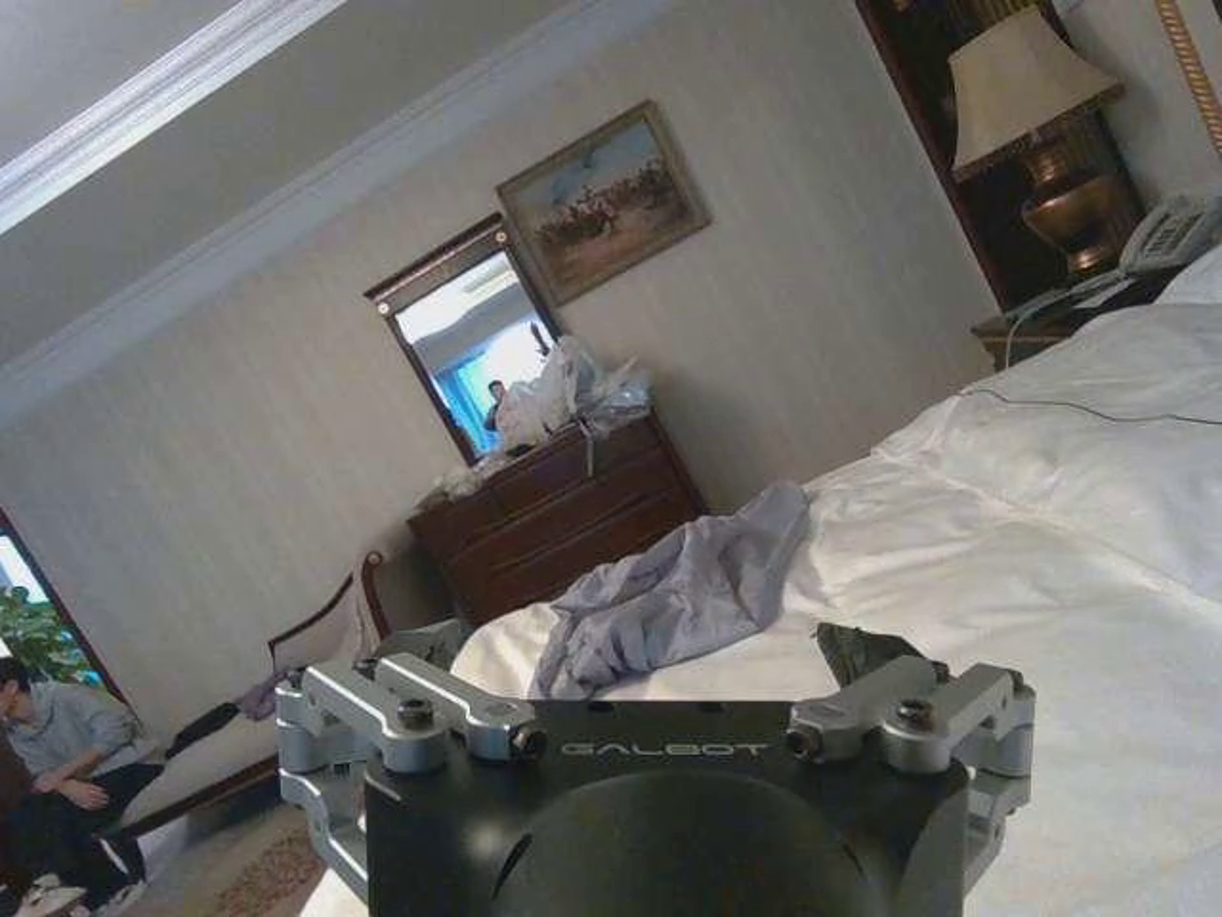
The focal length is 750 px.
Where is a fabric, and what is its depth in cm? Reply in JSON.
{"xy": [680, 600], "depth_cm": 112.4}
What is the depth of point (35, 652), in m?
4.102
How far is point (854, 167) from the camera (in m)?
3.351
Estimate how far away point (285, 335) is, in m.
3.674
